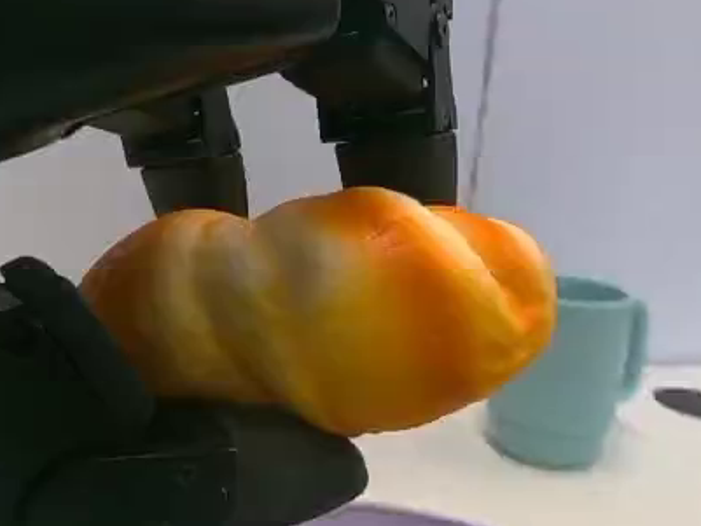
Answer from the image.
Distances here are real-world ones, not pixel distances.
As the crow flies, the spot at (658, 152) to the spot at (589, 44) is 0.09 m.
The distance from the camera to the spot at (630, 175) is 0.48 m.
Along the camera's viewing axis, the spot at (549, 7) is 0.44 m out.
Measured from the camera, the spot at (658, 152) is 0.48 m away.
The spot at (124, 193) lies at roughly 0.41 m from the camera.
